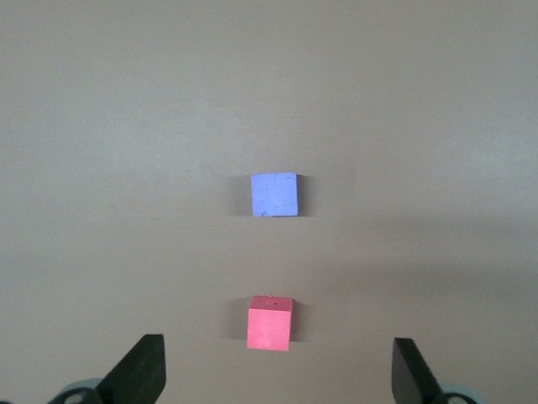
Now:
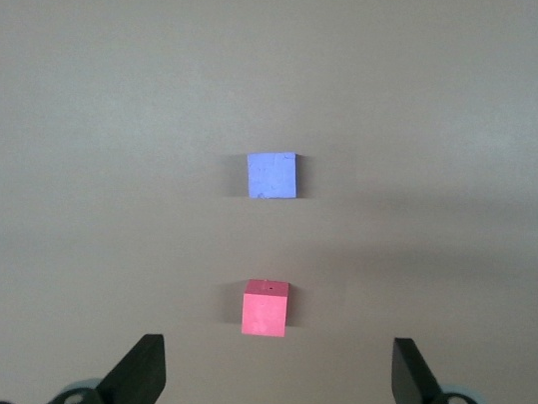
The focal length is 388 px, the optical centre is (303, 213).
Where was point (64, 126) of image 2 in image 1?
[80, 152]
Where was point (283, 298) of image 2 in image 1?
[287, 313]
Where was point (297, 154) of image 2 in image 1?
[299, 174]
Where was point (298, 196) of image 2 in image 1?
[300, 214]
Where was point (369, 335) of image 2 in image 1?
[373, 349]
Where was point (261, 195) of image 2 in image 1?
[264, 213]
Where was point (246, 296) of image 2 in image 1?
[250, 311]
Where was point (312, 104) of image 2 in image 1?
[312, 127]
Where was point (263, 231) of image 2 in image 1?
[267, 248]
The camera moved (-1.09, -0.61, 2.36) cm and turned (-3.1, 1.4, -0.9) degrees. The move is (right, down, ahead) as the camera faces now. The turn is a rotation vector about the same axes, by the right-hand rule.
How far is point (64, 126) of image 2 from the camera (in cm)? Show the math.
Same point in image 1: (80, 152)
Lens distortion: small
With the camera's turn undone = (80, 152) rotated by (3.1, -1.4, 0.9) degrees = (66, 126)
Shift in x = 66 - 64 = 2 px, too small to triangulate
Estimated depth ~ 54.9 cm
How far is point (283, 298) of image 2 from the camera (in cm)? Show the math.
Same point in image 1: (287, 313)
Lens distortion: small
With the camera's turn undone = (287, 313) rotated by (3.1, -1.4, 0.9) degrees = (276, 291)
Shift in x = 276 - 283 = -7 px, too small to triangulate
Estimated depth ~ 53.1 cm
